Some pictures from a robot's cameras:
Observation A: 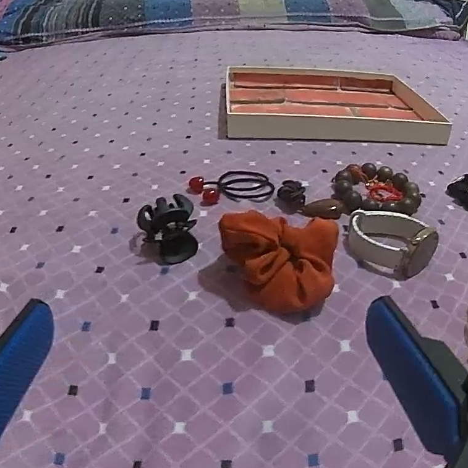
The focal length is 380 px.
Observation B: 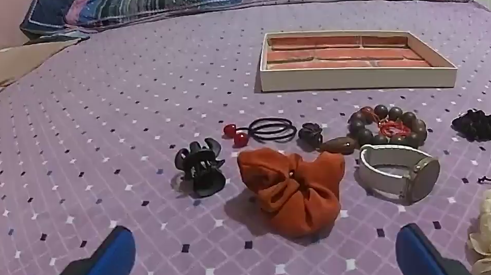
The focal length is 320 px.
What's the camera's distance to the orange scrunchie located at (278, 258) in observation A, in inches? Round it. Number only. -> 10
